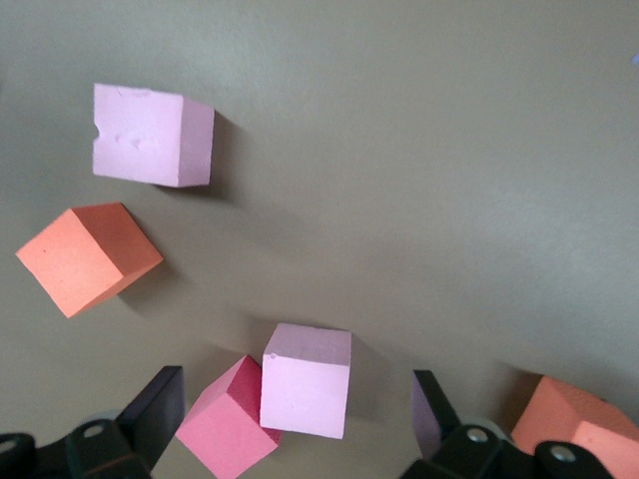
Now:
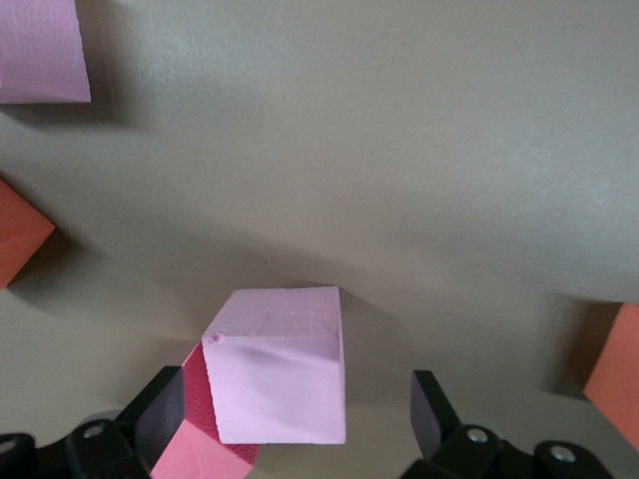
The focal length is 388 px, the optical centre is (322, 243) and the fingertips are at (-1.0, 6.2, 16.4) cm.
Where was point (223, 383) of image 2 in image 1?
[270, 386]
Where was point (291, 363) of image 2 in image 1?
[316, 380]
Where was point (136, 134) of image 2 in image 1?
[234, 208]
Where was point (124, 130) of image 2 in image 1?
[226, 204]
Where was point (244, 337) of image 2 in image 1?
[290, 358]
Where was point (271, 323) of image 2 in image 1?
[306, 352]
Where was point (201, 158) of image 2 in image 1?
[275, 229]
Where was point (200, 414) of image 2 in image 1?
[248, 405]
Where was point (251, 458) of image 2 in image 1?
[277, 440]
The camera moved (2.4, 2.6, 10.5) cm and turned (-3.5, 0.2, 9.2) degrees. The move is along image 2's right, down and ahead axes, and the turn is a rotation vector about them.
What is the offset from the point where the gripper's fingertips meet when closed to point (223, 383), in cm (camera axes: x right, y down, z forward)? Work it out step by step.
In image 1: (270, 386)
Lens distortion: small
Corrected for the turn = (270, 386) rotated by (3.5, -0.2, -9.2) degrees = (291, 366)
Disparity in x = 291 - 223 = 68 px
Pixels from centre = 291 - 322 = -31 px
Depth = (focal length * move right - pixels from centre * move ahead) / disparity = (388 * 2.4 - (-31) * 10.5) / 68 = (931.2 - (-325.5)) / 68 = 1256.7 / 68 = 18.5 cm
Right of the camera = (x - centre x) * depth / focal length = (223 - 322) * 18.5 / 388 = -4.7 cm
Down from the camera = (y - centre y) * depth / focal length = (383 - 243) * 18.5 / 388 = 6.7 cm
From the fingertips = (right, down, depth) - fingertips = (-4.7, 6.7, 18.5) - (-1.0, 6.2, 16.4) = (-3.7, 0.5, 2.1) cm
If I closed now, would that point be between the fingertips? no
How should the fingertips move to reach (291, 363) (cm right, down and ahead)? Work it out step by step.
In image 1: (316, 380)
Lens distortion: small
Corrected for the turn = (316, 380) rotated by (3.5, -0.2, -9.2) degrees = (334, 353)
Disparity in x = 334 - 291 = 43 px
Pixels from centre = 334 - 322 = 12 px
Depth = (focal length * move right - pixels from centre * move ahead) / disparity = (388 * 2.4 - 12 * 10.5) / 43 = (931.2 - 126) / 43 = 805.2 / 43 = 18.7 cm
Right of the camera = (x - centre x) * depth / focal length = (291 - 322) * 18.7 / 388 = -1.5 cm
Down from the camera = (y - centre y) * depth / focal length = (363 - 243) * 18.7 / 388 = 5.8 cm
From the fingertips = (right, down, depth) - fingertips = (-1.5, 5.8, 18.7) - (-1.0, 6.2, 16.4) = (-0.5, -0.4, 2.3) cm
If I closed now, would that point be between the fingertips? no
